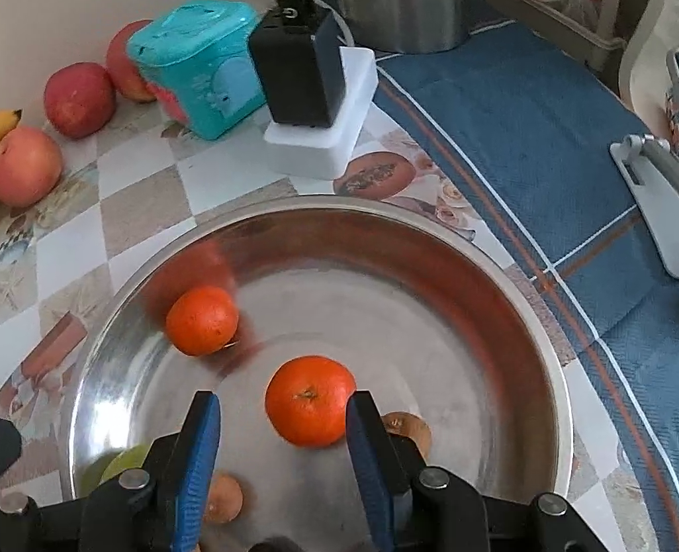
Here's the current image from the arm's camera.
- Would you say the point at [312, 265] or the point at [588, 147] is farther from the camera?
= point at [588, 147]
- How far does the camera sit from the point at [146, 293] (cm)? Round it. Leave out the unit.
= 19
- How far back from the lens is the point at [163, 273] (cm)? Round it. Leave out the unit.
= 20
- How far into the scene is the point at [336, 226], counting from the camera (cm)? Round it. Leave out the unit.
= 20
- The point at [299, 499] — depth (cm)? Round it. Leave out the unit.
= 17
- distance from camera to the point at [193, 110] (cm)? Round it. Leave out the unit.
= 26
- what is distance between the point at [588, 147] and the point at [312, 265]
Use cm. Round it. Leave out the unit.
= 22
